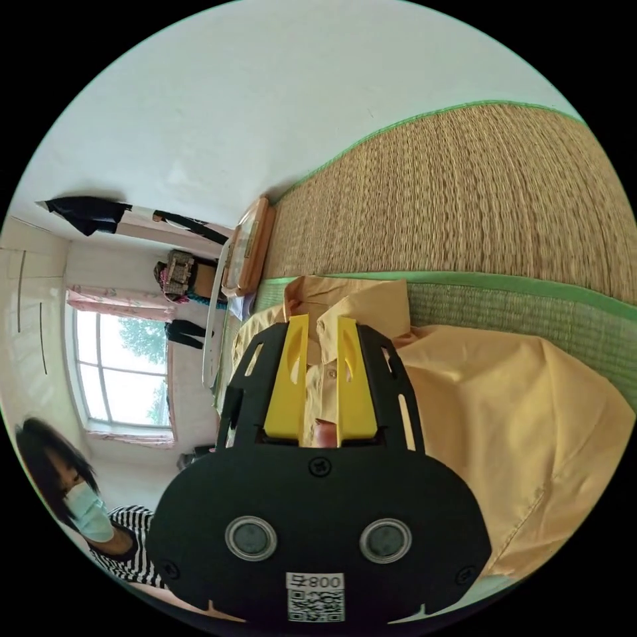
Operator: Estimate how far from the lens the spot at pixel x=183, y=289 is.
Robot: 174.3 cm
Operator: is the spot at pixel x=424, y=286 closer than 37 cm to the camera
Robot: yes
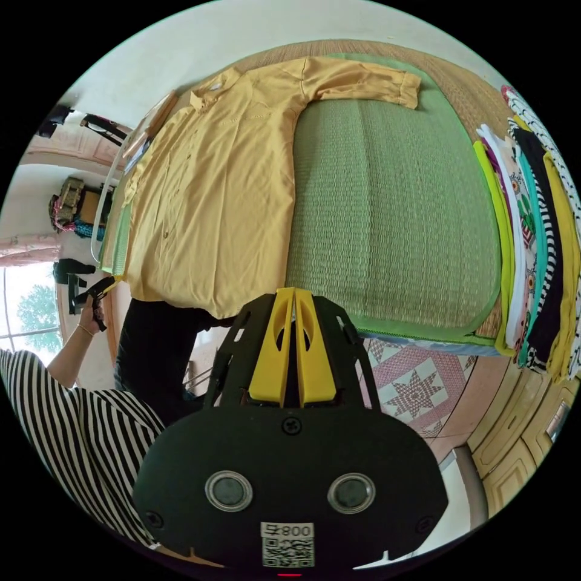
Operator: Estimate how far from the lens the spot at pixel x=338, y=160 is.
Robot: 20.5 cm
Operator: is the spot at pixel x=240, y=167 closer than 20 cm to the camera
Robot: no
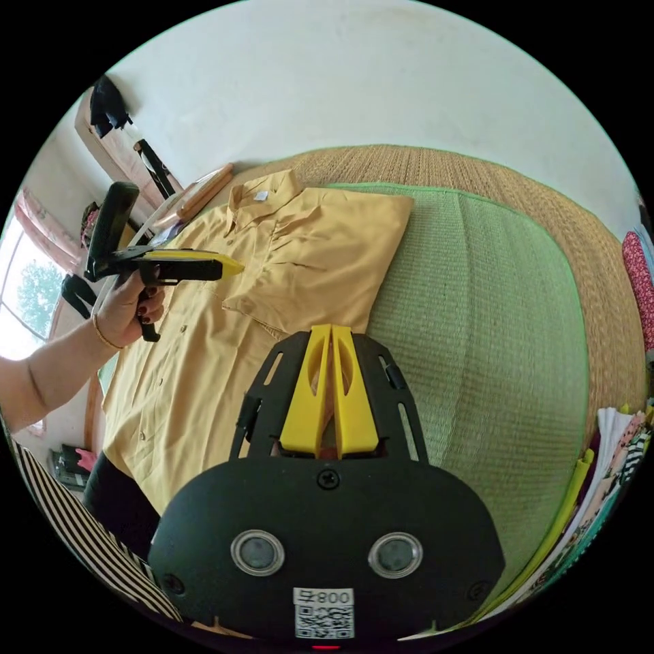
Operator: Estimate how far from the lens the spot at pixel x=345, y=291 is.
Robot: 22.8 cm
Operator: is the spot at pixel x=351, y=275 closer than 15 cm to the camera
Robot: no
